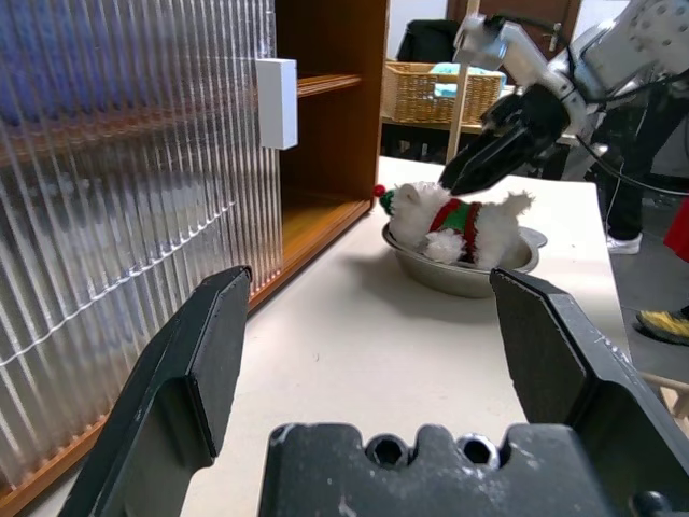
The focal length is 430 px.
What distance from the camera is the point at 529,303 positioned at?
0.294 feet

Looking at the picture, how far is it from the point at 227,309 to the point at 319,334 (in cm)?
24.3

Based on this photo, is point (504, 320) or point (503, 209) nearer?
point (504, 320)

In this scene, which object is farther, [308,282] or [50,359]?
[308,282]

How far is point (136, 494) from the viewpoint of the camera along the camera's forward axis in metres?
0.06

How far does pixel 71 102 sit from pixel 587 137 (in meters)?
0.43

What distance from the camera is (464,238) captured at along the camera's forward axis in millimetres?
379

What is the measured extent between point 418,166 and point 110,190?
0.66 metres

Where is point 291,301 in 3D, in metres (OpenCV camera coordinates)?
(-0.046, 0.036, 0.368)

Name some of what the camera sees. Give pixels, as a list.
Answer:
- wicker basket (441, 91)

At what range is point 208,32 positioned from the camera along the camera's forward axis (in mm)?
246

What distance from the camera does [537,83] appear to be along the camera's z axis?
14.54 inches

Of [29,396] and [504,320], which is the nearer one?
[504,320]

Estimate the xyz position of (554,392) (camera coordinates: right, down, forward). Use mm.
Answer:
(40, 25, 78)

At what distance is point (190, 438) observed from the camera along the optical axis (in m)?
0.07

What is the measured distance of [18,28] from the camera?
0.523 ft

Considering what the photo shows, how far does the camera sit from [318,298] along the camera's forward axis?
1.223ft
